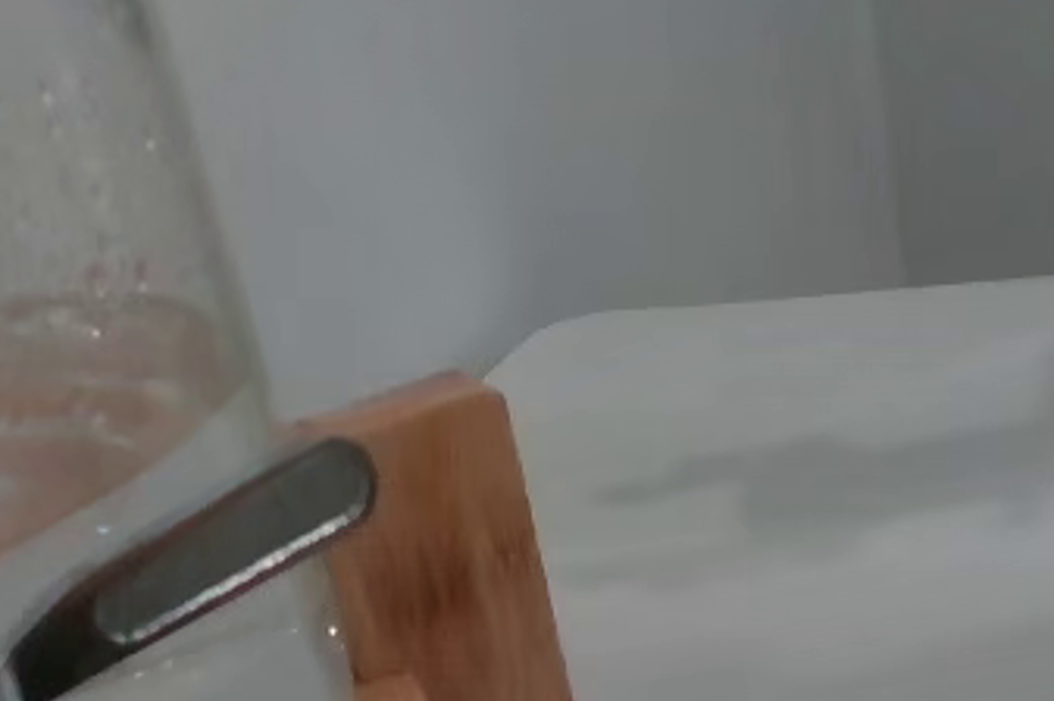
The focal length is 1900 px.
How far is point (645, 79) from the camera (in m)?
0.945
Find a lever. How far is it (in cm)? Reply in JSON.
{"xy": [189, 564], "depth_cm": 18.4}
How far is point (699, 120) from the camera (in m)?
0.996
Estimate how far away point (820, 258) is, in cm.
115.1
